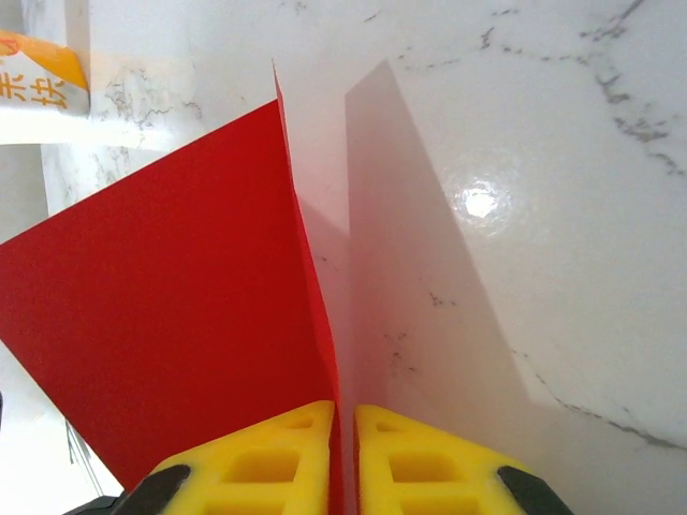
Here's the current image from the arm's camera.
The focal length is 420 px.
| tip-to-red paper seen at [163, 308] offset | Left by 52 millimeters, then up by 9 millimeters, then forward by 34 millimeters |
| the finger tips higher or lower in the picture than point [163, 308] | Lower |
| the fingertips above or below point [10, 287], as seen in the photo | Below |
